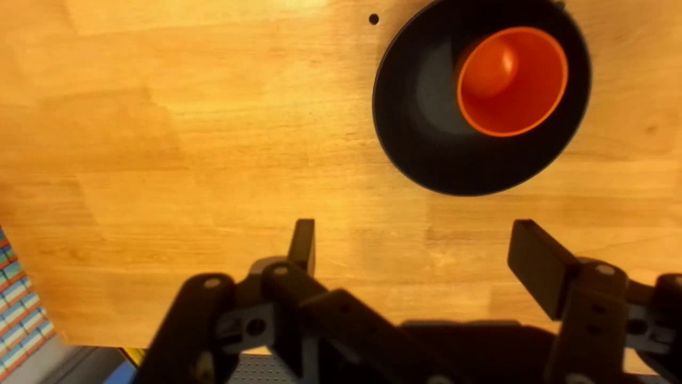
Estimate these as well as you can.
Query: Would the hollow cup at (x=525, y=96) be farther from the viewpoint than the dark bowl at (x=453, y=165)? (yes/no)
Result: no
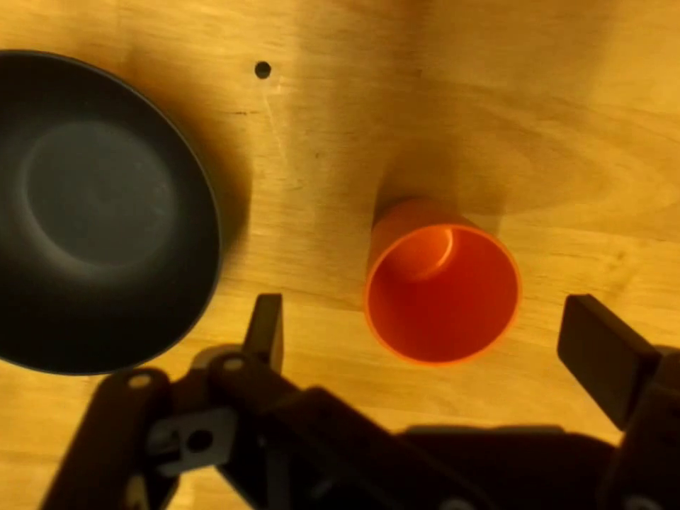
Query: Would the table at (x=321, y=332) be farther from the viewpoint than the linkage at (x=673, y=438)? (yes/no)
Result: yes
